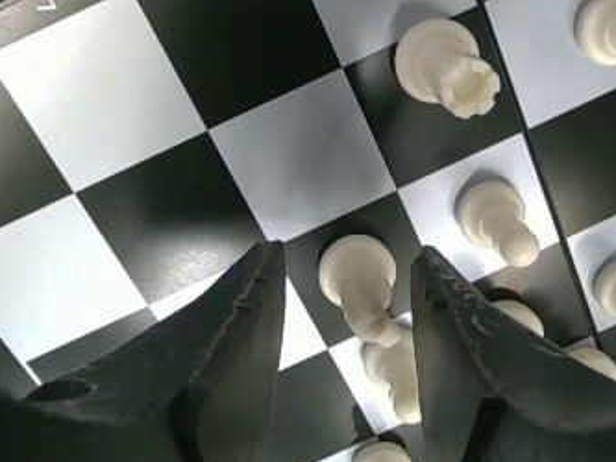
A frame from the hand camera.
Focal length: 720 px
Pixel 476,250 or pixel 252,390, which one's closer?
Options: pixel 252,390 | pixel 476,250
pixel 252,390
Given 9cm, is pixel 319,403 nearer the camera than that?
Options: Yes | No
No
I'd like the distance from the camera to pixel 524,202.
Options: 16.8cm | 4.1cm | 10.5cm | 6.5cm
16.8cm
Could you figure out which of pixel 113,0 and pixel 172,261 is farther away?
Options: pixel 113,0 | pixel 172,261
pixel 172,261
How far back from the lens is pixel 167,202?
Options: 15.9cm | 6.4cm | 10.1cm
15.9cm
